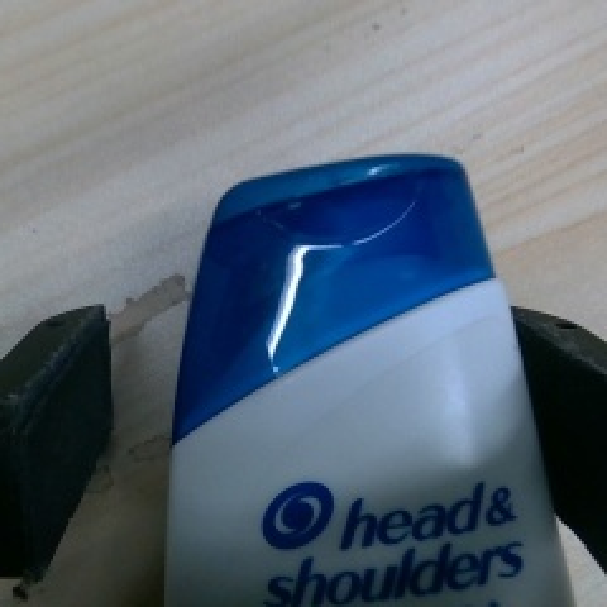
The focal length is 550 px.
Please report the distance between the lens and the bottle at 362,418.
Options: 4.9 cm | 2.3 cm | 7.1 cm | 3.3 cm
7.1 cm
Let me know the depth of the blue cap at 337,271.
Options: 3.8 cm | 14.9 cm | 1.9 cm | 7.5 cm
7.5 cm
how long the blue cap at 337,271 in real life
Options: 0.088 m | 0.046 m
0.046 m
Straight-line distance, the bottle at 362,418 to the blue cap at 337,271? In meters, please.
0.020 m
